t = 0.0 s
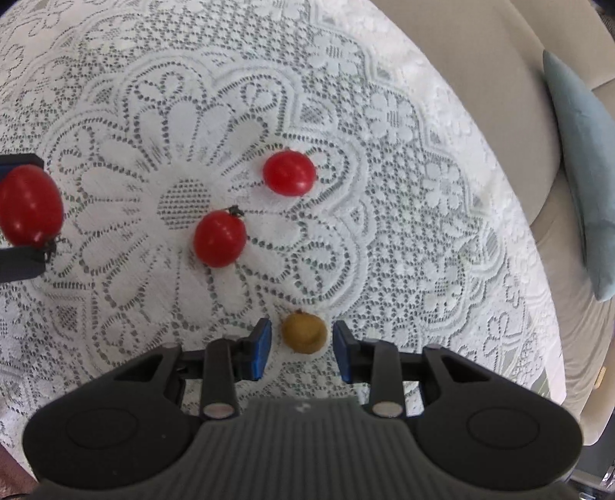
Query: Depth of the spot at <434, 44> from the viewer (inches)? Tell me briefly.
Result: Close to 9.8 in.
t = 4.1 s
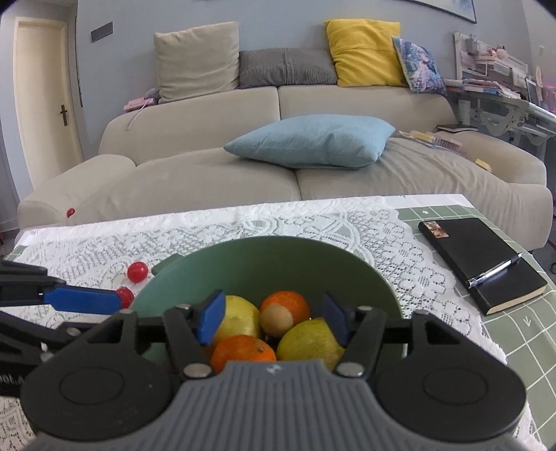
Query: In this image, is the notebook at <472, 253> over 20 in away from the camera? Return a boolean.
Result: False
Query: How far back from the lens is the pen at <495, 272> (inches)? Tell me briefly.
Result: It's roughly 9.7 in from the lens.
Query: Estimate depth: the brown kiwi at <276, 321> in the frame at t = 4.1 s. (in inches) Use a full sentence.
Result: The camera is 7.7 in from the brown kiwi at <276, 321> in the frame at t = 4.1 s.
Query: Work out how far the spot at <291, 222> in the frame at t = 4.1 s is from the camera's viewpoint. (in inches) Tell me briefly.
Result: 17.6 in or so.
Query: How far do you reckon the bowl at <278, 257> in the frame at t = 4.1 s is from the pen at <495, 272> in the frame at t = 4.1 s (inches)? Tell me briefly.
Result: It comes to 11.3 in.
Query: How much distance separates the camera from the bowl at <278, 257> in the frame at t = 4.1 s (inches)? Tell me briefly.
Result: 9.7 in, roughly.
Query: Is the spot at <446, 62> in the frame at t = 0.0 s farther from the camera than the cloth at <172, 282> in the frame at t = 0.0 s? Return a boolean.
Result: True
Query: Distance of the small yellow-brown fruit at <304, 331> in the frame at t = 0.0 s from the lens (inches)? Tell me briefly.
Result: Approximately 6.8 in.
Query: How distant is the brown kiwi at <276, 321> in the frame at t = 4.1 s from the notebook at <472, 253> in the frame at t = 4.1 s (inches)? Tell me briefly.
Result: Roughly 11.9 in in a straight line.
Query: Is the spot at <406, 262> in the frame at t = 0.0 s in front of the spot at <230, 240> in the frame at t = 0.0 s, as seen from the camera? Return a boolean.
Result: False
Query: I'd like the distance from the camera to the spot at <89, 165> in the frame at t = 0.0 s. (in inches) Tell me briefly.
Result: Approximately 5.8 in.
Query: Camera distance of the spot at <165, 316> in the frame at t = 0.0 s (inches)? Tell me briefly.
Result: It's about 6.4 in away.
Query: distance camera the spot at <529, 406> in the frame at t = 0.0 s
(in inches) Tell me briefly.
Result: Roughly 1.8 in from the viewpoint.
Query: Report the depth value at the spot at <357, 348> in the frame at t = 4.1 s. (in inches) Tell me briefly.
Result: I'd say 2.6 in.
